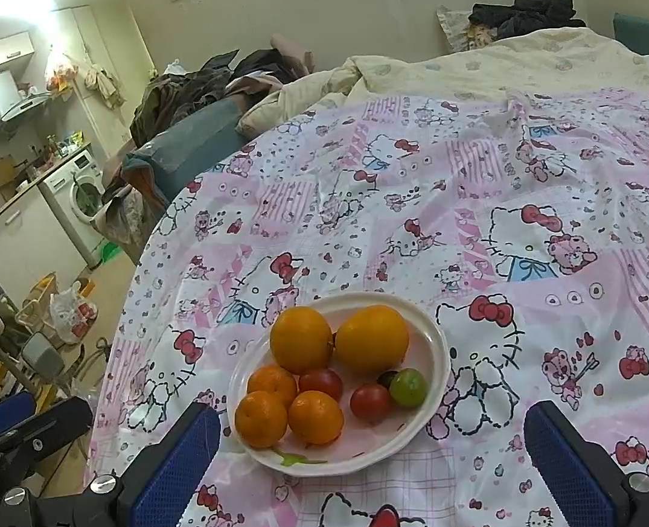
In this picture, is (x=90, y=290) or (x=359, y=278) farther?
(x=90, y=290)

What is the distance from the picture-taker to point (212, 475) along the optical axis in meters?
0.273

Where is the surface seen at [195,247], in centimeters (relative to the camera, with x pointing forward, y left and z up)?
(56.7, 20.4, 2.7)

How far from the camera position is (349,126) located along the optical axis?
723mm

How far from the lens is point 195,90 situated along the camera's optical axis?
0.905m

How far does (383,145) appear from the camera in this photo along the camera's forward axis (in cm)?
65.5

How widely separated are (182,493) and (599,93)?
3.204ft

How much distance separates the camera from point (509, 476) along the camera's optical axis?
0.189 m

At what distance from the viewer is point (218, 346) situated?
389 millimetres

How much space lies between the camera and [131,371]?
0.445 m

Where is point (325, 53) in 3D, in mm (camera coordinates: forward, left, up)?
(1444, 23, 918)

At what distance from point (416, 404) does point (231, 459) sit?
16.6 centimetres

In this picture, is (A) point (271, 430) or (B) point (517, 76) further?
(B) point (517, 76)

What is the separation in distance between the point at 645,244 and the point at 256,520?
1.420 ft

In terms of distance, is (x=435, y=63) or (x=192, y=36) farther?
(x=192, y=36)

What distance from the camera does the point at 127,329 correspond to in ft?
1.607

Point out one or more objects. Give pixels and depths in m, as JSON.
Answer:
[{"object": "patterned cloth", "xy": [597, 320], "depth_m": 0.246}, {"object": "cream quilt", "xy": [567, 62], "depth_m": 0.830}]

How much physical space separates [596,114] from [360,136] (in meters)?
0.457
